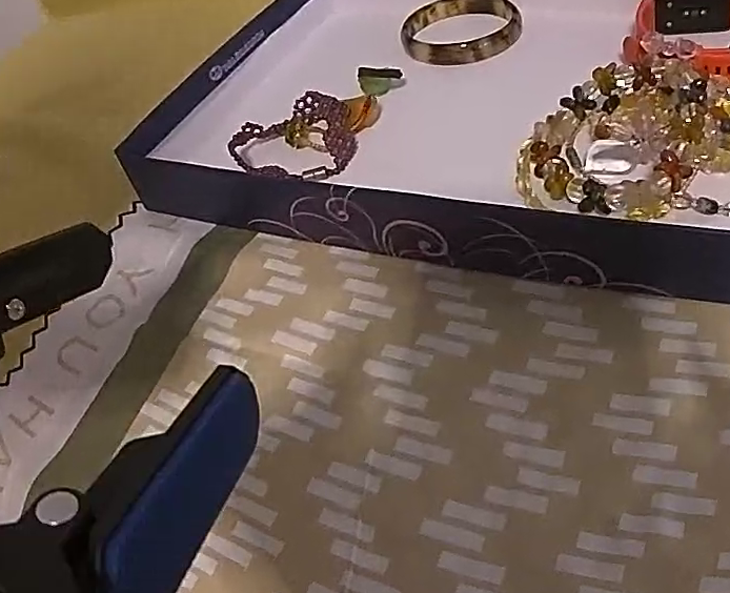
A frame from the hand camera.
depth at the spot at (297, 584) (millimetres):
156
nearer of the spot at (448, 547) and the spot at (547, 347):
spot at (448, 547)
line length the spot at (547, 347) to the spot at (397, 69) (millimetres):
173
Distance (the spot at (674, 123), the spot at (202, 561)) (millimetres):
207
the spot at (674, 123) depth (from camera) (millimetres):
201
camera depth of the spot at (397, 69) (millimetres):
297
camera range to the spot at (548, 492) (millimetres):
153
